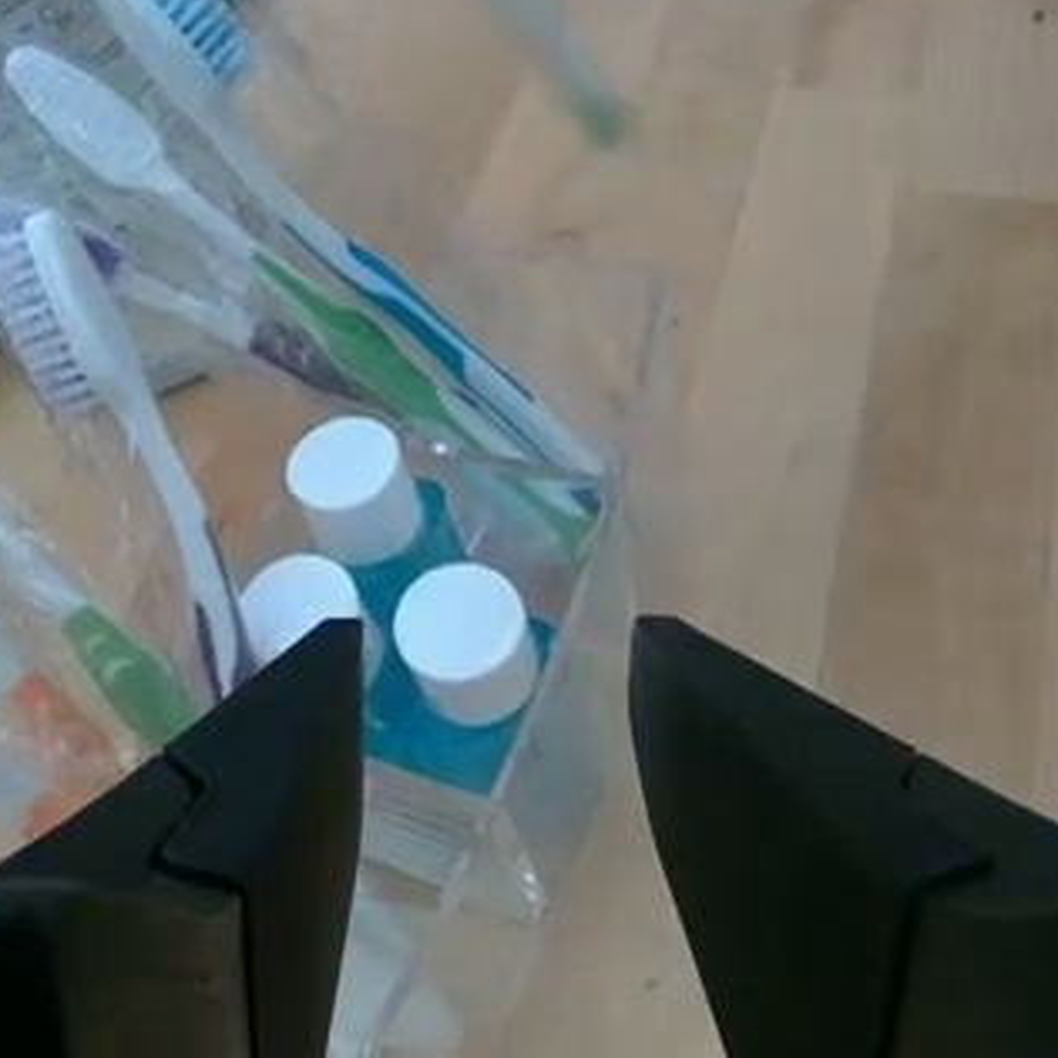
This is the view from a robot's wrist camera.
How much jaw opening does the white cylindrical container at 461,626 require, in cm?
2.2 centimeters

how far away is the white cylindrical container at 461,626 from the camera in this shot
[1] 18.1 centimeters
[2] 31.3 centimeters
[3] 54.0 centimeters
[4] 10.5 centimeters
[1]

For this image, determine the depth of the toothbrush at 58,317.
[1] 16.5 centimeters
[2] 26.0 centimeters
[1]

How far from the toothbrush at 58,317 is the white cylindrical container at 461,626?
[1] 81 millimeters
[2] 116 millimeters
[1]

